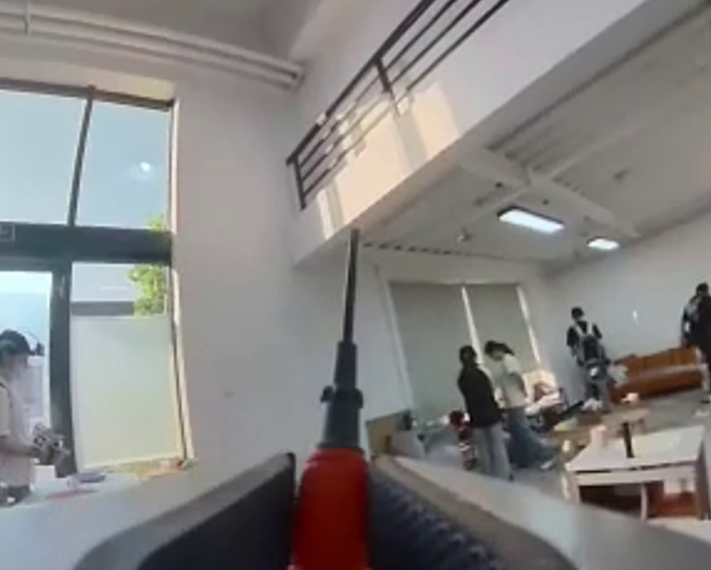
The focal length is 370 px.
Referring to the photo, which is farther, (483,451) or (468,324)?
(468,324)

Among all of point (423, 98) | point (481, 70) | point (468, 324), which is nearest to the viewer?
point (481, 70)

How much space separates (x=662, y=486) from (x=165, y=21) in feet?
20.603

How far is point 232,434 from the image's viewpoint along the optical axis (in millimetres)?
3034

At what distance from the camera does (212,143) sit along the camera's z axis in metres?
3.788

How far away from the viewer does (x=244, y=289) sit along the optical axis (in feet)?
11.583

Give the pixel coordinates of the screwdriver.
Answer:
(331,548)

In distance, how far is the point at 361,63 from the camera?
11.434 feet

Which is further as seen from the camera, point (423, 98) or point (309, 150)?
point (309, 150)

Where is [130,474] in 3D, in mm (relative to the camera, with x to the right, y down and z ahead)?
(-1688, 1453, 2406)

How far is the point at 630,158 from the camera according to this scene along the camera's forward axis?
3273mm

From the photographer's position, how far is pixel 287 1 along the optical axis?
410.1 cm

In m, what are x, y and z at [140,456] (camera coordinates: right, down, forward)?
(-1.790, 1.462, 2.726)

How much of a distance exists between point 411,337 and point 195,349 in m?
2.671

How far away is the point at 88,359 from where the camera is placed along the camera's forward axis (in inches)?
107.14

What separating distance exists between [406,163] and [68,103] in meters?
3.703

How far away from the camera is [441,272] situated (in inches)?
208.30

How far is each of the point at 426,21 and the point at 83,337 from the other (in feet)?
12.827
